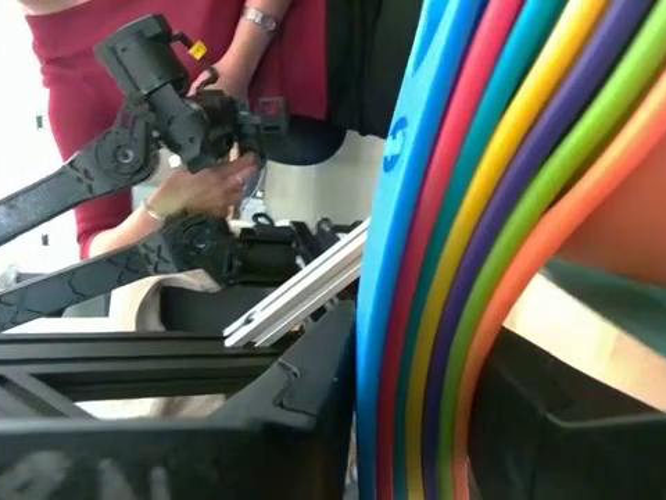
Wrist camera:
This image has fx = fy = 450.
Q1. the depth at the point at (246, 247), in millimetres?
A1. I'd say 507 millimetres.

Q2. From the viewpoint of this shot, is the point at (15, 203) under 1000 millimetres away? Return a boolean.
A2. True

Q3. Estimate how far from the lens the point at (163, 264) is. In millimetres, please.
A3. Close to 492 millimetres.

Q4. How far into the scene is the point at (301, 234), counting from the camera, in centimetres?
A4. It's about 51.6 centimetres away.

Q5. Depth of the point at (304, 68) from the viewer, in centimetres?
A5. Looks like 71.1 centimetres.

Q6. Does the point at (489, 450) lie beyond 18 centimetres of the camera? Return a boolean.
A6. False

